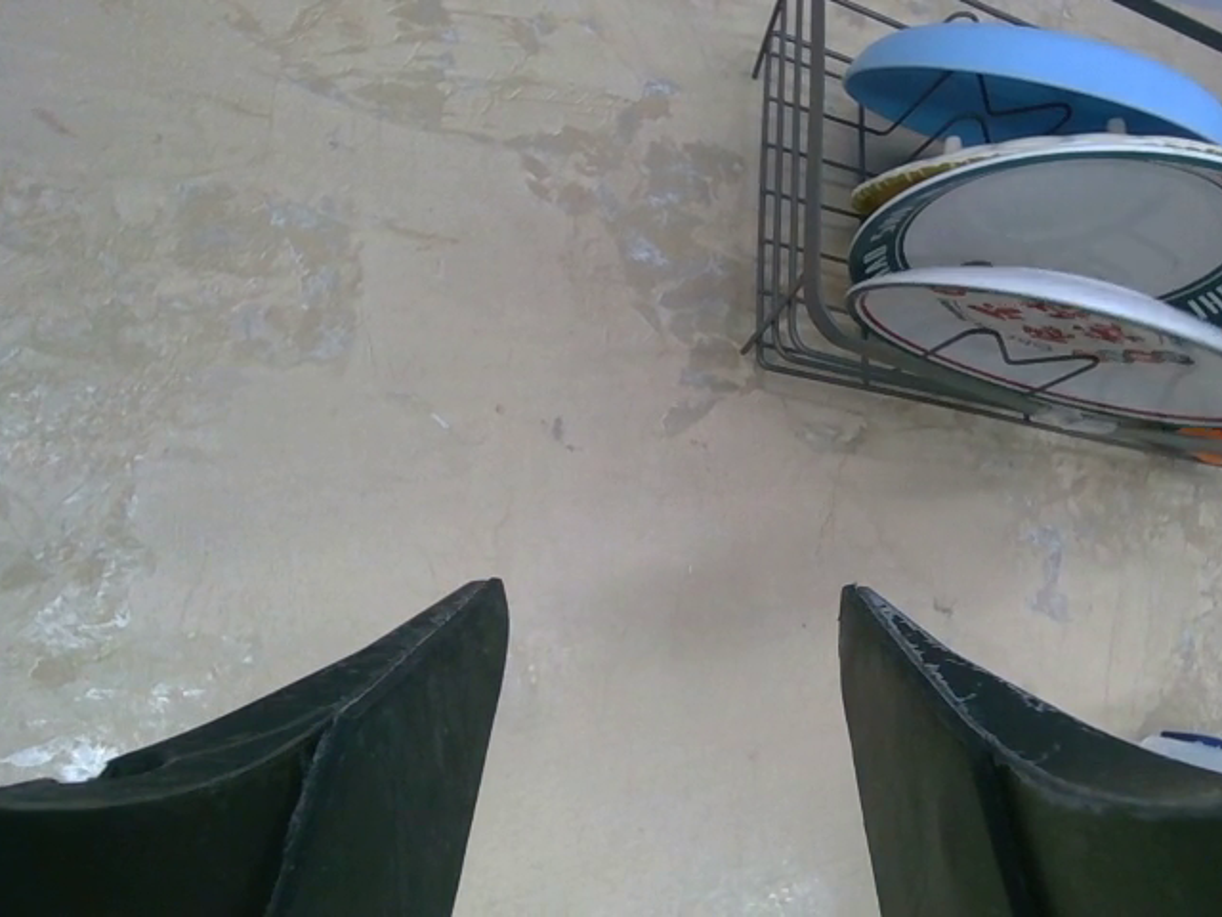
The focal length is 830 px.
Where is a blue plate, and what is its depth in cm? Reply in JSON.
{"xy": [978, 81], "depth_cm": 36.6}
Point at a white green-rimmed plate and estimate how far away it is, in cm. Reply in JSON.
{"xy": [1169, 220], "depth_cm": 36.0}
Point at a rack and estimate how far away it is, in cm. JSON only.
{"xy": [850, 138], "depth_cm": 49.5}
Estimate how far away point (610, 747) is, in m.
0.36
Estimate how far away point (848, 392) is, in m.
0.46
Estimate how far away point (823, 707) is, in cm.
40.9
